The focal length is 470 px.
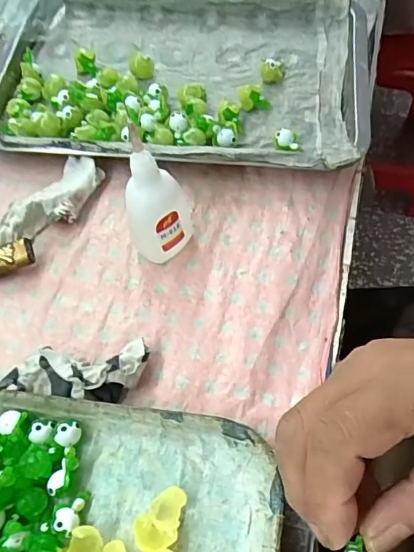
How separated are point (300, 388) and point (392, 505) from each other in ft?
0.402

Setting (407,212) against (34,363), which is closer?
(34,363)

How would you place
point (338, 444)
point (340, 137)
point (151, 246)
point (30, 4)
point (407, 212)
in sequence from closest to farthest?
point (338, 444), point (151, 246), point (340, 137), point (30, 4), point (407, 212)

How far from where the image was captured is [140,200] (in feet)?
1.007

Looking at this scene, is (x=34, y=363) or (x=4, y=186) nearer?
(x=34, y=363)

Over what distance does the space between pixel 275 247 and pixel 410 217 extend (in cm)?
99.8

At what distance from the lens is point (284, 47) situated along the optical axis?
17.72 inches

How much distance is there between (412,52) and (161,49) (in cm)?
65.2

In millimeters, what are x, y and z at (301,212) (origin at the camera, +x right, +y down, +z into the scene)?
(73, -48, 365)

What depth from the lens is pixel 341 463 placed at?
0.166 meters

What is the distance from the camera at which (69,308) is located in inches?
13.03

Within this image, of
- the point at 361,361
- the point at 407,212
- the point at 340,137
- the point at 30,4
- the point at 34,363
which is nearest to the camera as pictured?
the point at 361,361

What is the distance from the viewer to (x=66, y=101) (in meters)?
0.414

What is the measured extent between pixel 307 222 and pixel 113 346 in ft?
0.556

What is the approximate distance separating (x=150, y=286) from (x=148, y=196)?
65 millimetres

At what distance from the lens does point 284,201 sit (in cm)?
37.1

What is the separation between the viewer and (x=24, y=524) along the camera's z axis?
0.248 m

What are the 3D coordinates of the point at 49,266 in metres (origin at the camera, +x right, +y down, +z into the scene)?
(-0.111, -0.005, 0.349)

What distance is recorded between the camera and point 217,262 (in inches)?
13.60

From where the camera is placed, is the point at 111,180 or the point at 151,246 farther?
the point at 111,180

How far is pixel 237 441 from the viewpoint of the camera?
25.6 centimetres

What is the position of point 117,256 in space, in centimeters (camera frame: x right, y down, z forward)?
(-6.5, -1.3, 35.4)

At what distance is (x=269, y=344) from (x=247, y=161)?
143 millimetres
